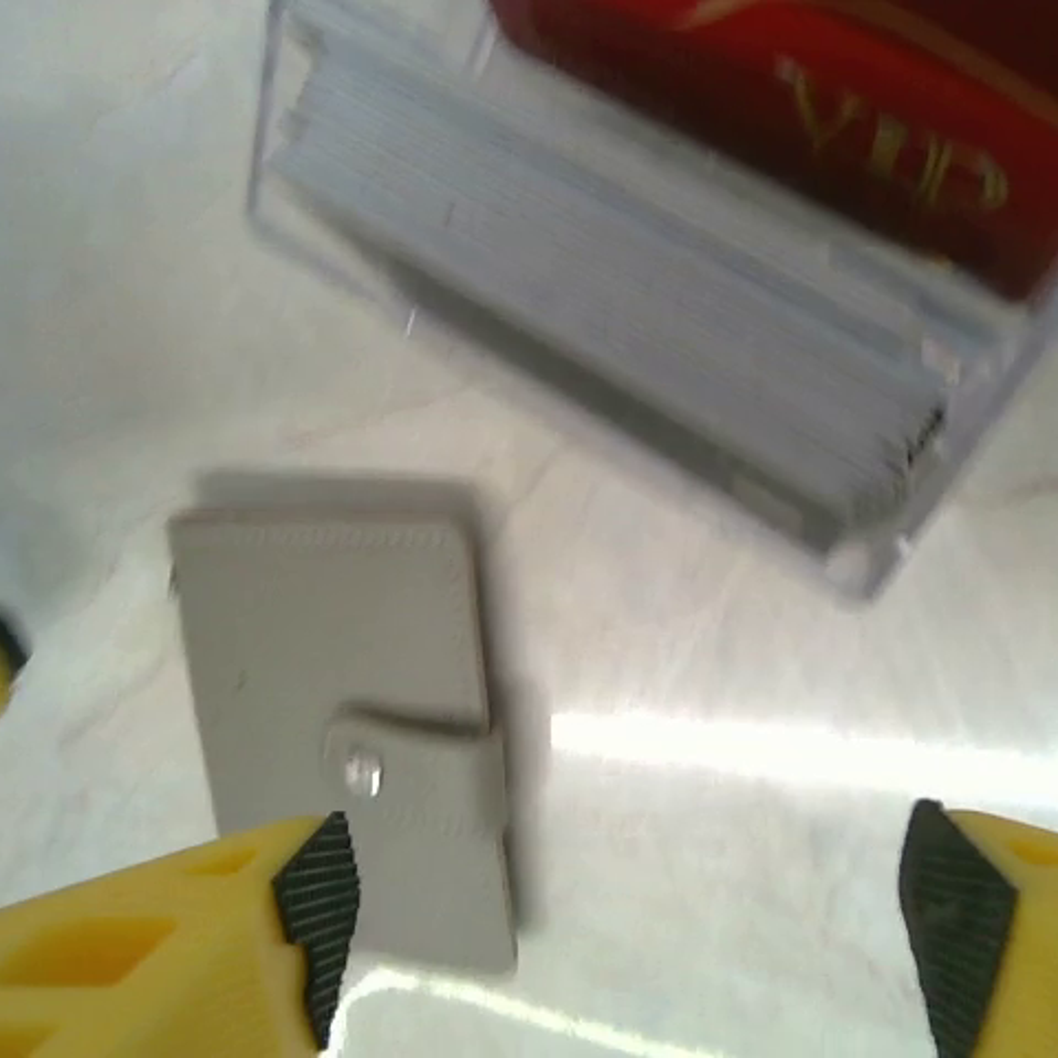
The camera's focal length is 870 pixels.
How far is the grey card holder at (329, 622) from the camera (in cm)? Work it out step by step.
Actual size ~ 10.5 cm
Edge pixels: (315, 508), (381, 952)
Apparent size = sqrt((381 - 315)**2 + (952 - 508)**2) = 449 px
Depth = focal length * actual size / apparent size = 870 * 10.5 / 449 = 20.3 cm
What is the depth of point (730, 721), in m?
0.164
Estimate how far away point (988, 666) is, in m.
0.143
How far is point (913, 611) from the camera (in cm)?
14.5
